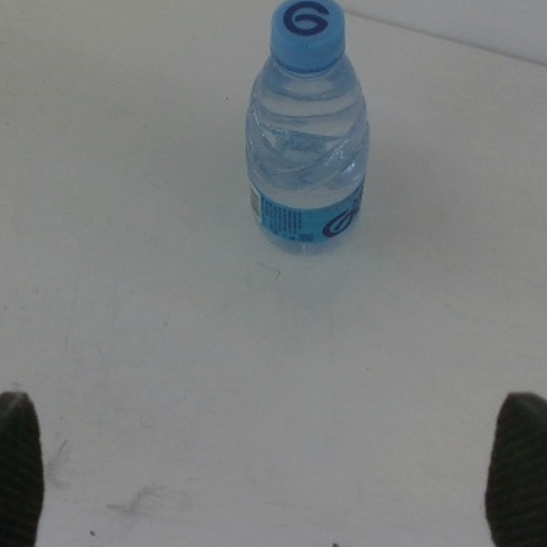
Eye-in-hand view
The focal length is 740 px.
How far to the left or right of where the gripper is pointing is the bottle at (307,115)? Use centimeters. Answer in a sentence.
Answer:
Lining my fingers up with the bottle at (307,115) takes a sideways move of 3.2 cm right.
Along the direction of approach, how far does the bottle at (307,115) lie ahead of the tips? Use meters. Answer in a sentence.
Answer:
Measured along the approach axis, the fingertips are short of the bottle at (307,115) by 0.249 m.
